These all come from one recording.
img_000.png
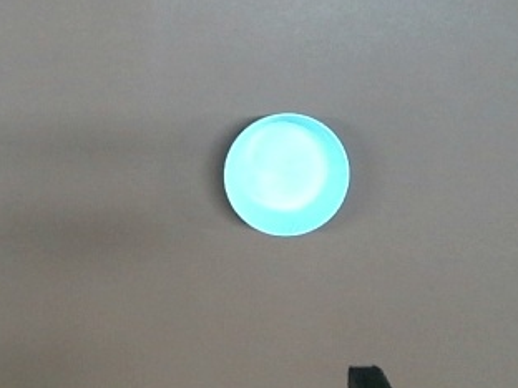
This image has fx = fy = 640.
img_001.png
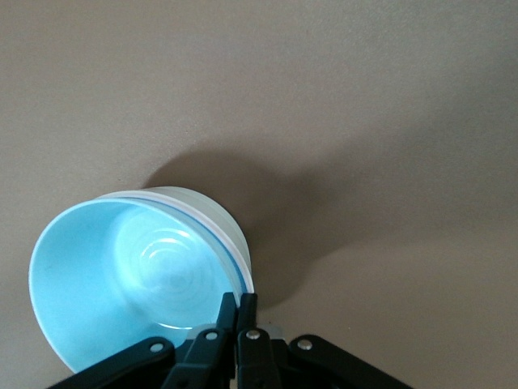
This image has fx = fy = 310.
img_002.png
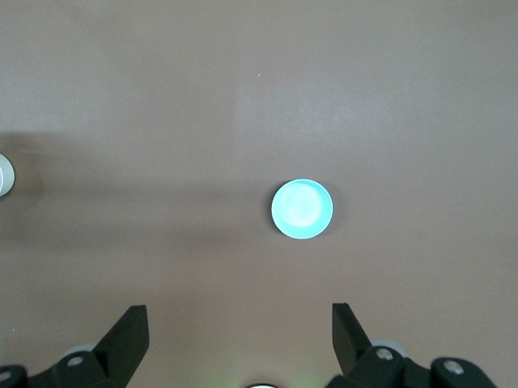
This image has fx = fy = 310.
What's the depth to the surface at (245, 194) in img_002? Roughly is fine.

Around 66 cm.

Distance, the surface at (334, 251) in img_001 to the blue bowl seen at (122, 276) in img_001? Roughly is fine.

Around 14 cm.

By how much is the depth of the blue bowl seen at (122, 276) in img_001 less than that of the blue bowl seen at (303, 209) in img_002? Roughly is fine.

45 cm.

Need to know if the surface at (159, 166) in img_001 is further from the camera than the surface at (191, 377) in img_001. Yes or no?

Yes.

